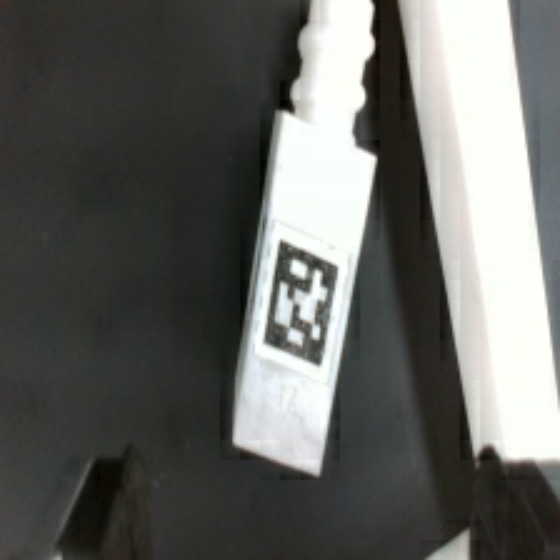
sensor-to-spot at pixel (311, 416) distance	13.1 centimeters
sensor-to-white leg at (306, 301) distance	12.7 centimeters
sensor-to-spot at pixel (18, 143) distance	14.0 centimeters
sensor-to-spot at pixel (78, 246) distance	14.6 centimeters
